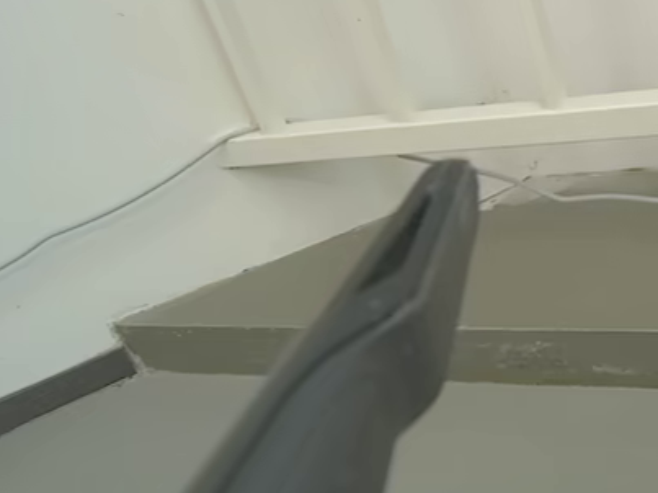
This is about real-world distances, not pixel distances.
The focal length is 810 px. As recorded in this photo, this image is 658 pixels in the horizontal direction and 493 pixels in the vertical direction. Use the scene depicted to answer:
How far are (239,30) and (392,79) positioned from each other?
0.647ft

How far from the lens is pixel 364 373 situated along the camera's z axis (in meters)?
0.085

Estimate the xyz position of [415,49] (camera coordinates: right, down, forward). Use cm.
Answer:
(11.3, -27.3, 113.2)

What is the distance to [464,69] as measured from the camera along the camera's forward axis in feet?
3.798

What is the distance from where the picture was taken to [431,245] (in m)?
0.095

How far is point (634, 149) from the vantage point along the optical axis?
1.051 metres

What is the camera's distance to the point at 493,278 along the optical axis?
946 mm

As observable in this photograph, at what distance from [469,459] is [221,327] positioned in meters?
0.394

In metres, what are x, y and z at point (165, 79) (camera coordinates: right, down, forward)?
(-0.193, -0.206, 1.071)

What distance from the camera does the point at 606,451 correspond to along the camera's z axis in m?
0.749

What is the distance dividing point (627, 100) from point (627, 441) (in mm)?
338

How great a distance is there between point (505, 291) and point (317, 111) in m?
0.376

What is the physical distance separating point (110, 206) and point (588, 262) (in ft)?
1.970

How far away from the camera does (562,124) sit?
82.5 cm

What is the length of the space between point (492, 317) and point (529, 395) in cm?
9.1

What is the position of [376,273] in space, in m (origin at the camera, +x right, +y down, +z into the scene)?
(0.005, 0.003, 0.094)

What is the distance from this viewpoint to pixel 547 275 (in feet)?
2.978

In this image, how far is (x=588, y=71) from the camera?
1.040 meters
